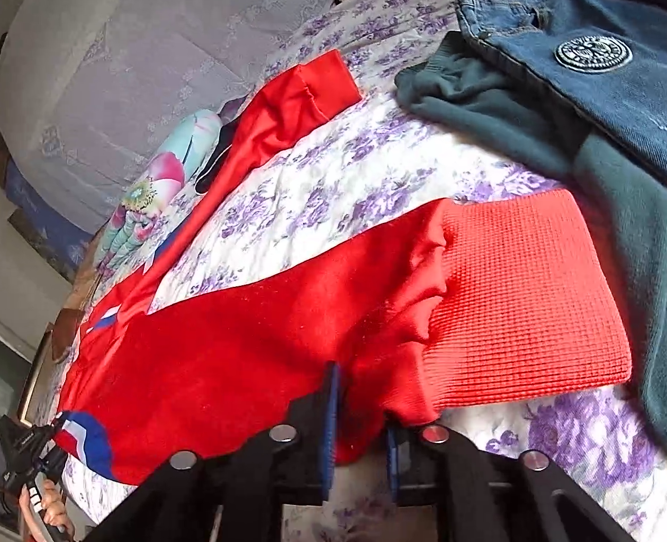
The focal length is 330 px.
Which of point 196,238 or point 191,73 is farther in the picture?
point 191,73

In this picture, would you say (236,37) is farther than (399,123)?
Yes

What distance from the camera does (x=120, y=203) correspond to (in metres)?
0.64

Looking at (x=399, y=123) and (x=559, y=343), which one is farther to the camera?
(x=399, y=123)

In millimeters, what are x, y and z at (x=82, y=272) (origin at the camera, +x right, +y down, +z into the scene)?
(-893, -10, 901)

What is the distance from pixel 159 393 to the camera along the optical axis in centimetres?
19.9

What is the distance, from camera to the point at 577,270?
0.247 ft

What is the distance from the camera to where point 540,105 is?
13.2 cm

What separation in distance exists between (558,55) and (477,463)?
0.21 meters

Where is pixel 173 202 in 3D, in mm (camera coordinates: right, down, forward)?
(-366, -159, 672)

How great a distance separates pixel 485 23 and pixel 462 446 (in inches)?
11.64

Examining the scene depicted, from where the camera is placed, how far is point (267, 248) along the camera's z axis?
0.24 metres

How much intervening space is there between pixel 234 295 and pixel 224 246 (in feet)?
0.33

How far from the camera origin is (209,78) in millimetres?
779

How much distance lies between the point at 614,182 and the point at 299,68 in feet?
1.21

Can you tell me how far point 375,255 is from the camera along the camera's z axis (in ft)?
0.45

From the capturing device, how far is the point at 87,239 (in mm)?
1282

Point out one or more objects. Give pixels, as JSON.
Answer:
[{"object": "jeans", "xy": [648, 104]}]
